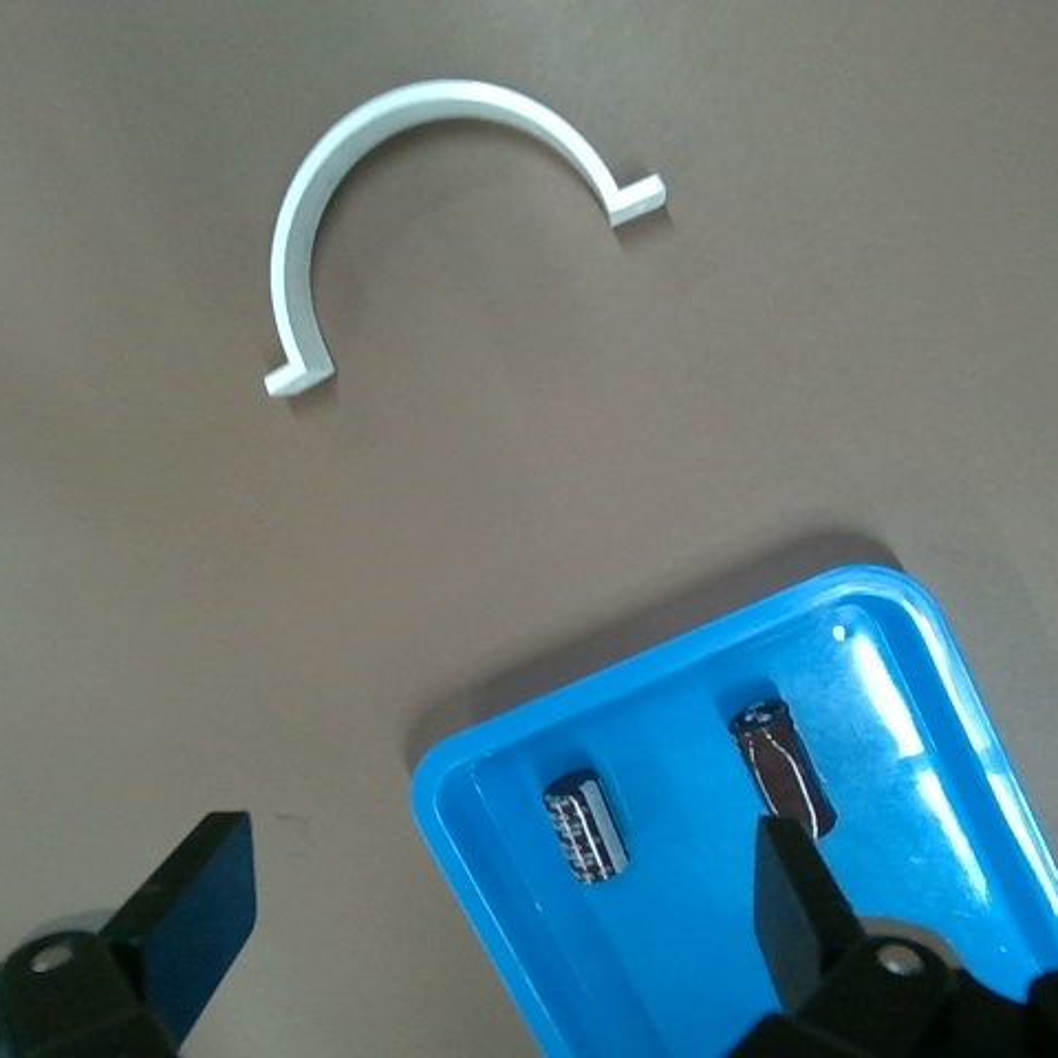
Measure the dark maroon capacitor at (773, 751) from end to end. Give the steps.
True size ≈ 6.6 cm
Endpoints: (752, 705), (813, 837)
Size in the image = √((813 − 752)² + (837 − 705)²) = 145 px
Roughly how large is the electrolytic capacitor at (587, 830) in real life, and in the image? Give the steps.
True size ≈ 5.2 cm
Endpoints: (565, 775), (606, 878)
Size in the image = √((606 − 565)² + (878 − 775)²) = 111 px
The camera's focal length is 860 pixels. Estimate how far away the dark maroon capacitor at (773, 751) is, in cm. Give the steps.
Depth = focal length × true size ÷ size in the image = 860 × 6.6 ÷ 145 = 39.1 cm
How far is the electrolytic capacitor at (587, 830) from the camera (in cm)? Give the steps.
Depth = focal length × true size ÷ size in the image = 860 × 5.2 ÷ 111 = 40.3 cm
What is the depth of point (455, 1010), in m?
0.472
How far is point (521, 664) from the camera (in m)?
0.429
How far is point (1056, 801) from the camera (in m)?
0.405
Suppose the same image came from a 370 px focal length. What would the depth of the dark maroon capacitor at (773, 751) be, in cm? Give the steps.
Depth = focal length × true size ÷ size in the image = 370 × 6.6 ÷ 145 = 16.8 cm
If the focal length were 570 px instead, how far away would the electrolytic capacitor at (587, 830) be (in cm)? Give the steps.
Depth = focal length × true size ÷ size in the image = 570 × 5.2 ÷ 111 = 26.7 cm
